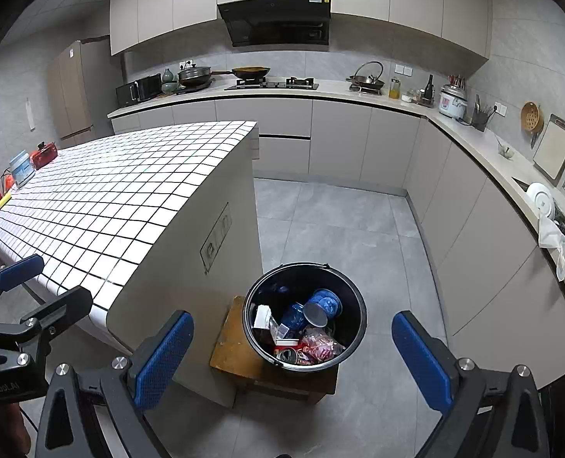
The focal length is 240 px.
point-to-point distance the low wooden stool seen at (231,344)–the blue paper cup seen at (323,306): 308 millimetres
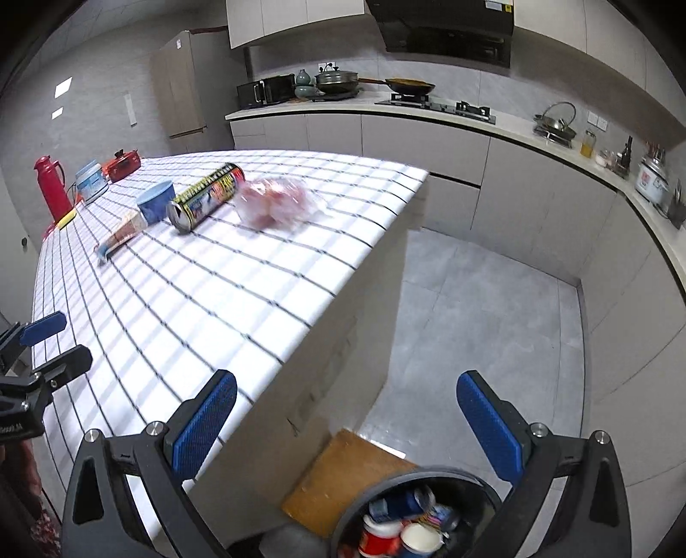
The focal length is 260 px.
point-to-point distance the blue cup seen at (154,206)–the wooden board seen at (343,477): 637 millimetres
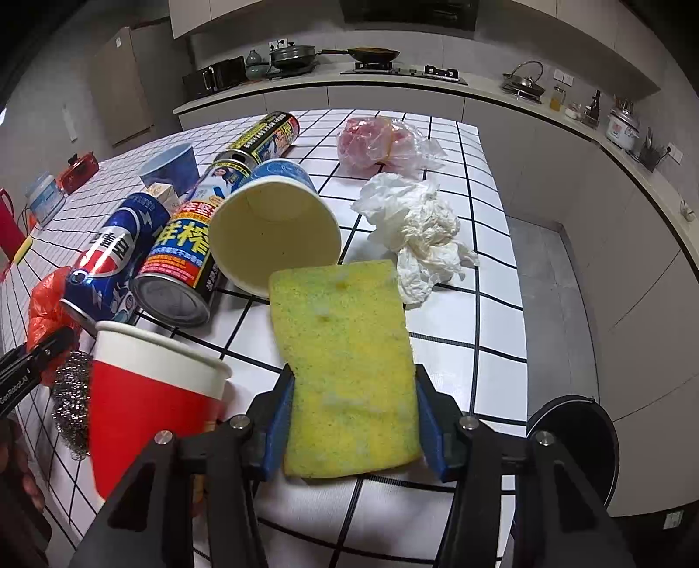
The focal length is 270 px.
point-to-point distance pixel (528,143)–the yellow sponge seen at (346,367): 1668 millimetres
